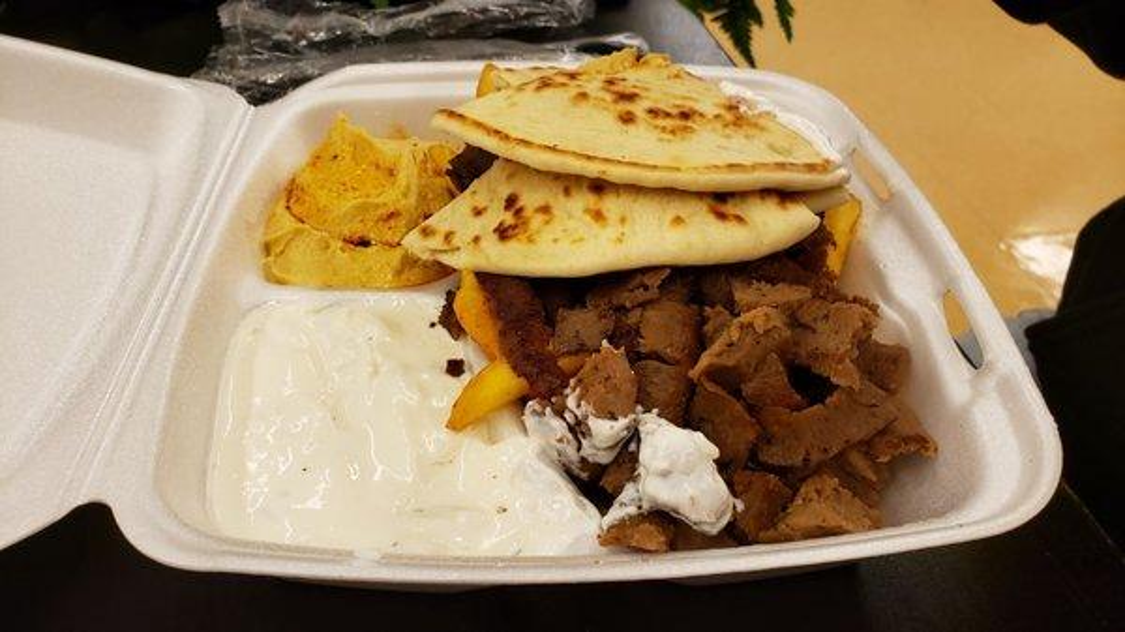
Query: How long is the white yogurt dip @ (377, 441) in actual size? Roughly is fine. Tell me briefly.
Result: I make the white yogurt dip @ (377, 441) about 11 centimeters.
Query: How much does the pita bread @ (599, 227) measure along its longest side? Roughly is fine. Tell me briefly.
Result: It's 12 centimeters long.
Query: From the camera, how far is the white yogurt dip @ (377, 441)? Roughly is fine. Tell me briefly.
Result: Around 33 centimeters.
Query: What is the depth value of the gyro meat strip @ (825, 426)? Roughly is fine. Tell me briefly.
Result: Approximately 32 centimeters.
